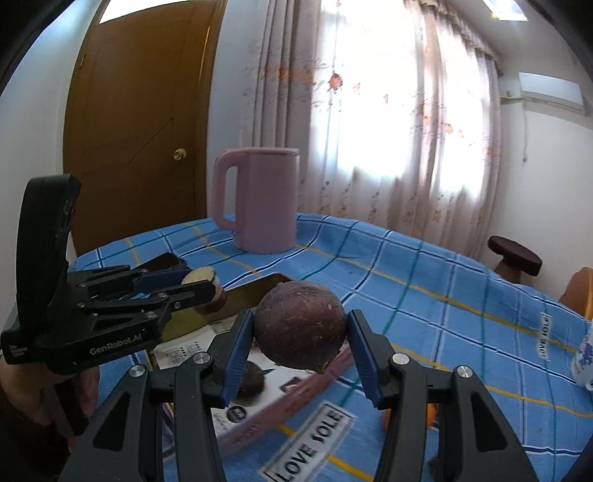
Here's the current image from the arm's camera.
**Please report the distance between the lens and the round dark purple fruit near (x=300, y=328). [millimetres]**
97 mm, roughly.

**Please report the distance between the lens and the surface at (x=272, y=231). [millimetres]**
455 mm, roughly.

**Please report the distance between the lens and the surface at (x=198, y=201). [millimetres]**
1041 mm, roughly.

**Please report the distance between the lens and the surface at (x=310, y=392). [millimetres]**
170 mm, roughly.

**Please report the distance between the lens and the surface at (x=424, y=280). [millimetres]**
364 mm, roughly.

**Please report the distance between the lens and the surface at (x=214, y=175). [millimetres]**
387 mm, roughly.

